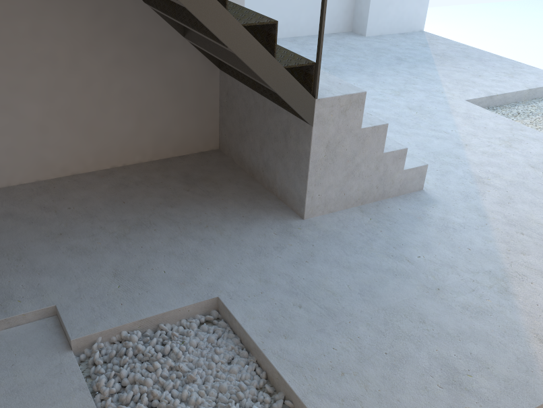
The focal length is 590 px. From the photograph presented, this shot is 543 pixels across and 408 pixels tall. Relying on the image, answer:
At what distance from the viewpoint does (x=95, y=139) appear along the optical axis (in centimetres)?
387

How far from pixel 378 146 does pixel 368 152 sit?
8 centimetres

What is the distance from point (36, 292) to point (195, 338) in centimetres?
81

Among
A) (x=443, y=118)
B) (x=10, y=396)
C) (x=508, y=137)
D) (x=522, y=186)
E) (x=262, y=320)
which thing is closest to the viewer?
(x=10, y=396)

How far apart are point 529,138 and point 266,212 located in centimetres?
253

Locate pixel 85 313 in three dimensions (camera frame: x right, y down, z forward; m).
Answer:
(-0.85, 0.50, 2.66)

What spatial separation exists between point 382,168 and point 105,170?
181cm

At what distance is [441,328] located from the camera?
8.91 feet

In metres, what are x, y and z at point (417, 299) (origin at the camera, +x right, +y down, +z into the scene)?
(0.71, 0.46, 2.90)

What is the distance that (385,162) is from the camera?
3663 millimetres

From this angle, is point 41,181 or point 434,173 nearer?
point 41,181

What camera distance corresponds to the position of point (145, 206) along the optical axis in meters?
3.57

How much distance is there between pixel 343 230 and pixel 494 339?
3.55 ft

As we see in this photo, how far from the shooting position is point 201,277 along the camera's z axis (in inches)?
117

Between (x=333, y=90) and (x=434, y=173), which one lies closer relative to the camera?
(x=333, y=90)

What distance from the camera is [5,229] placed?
3255 millimetres

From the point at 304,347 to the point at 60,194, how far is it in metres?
1.93

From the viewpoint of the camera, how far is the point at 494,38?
11414 millimetres

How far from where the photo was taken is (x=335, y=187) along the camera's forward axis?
3541 millimetres

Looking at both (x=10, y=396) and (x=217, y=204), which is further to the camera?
(x=217, y=204)

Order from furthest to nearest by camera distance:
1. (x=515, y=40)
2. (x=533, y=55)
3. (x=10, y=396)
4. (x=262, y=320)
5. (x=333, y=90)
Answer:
1. (x=515, y=40)
2. (x=533, y=55)
3. (x=333, y=90)
4. (x=262, y=320)
5. (x=10, y=396)

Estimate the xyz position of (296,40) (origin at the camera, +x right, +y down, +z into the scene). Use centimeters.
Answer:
(30, -196, 734)

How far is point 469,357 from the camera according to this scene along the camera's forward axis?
2.55m
